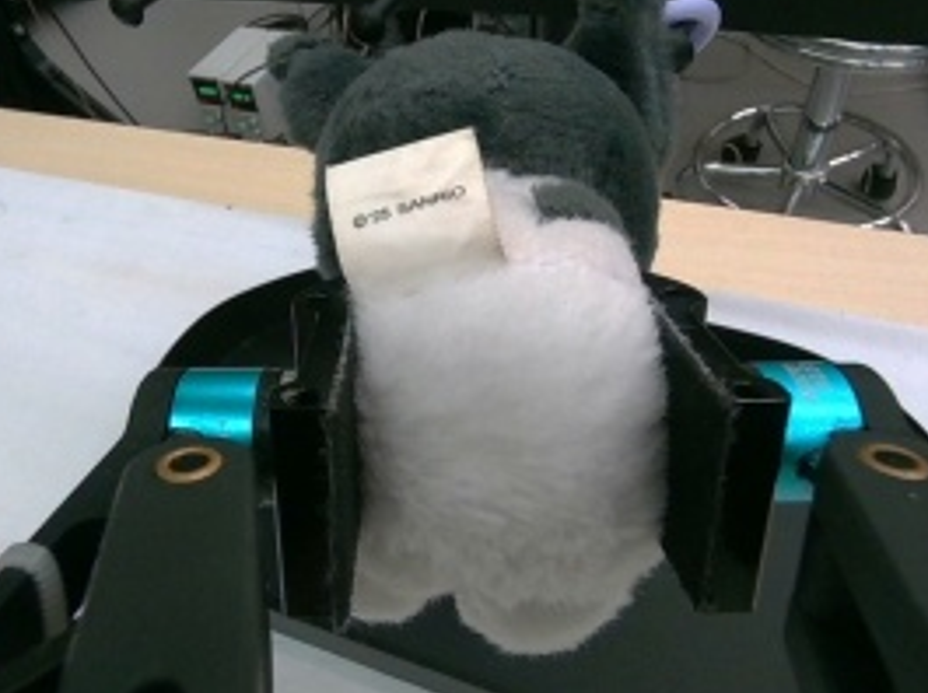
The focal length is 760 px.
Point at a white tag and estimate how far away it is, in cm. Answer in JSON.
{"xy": [407, 211], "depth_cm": 9.3}
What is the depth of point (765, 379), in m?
0.077
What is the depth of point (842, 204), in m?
1.222
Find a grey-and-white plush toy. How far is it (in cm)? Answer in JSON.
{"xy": [513, 397], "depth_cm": 8.5}
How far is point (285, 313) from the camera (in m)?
0.349
